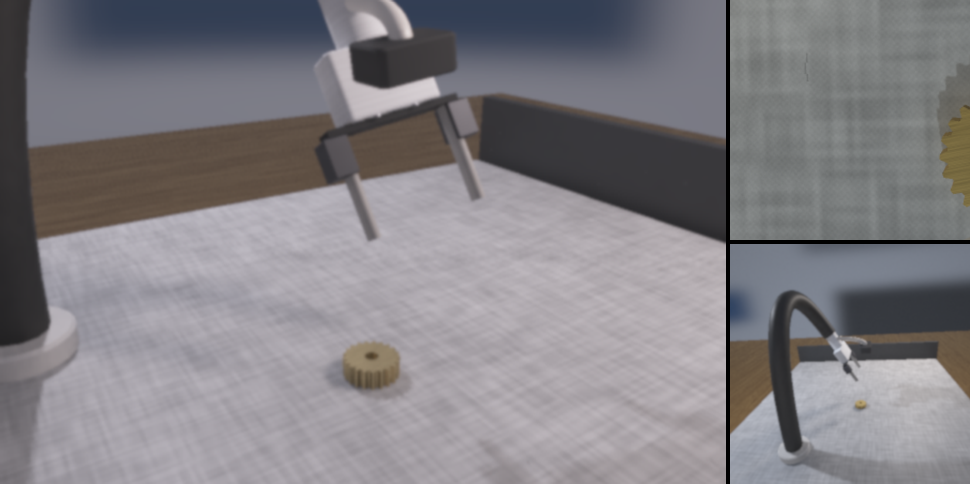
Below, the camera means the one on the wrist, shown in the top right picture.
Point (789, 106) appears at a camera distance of 24.0 centimetres.
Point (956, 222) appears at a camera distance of 22.8 centimetres.
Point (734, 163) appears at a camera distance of 24.7 centimetres.
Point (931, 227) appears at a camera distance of 23.0 centimetres.
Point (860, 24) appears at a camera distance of 23.1 centimetres.
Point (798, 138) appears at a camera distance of 24.0 centimetres.
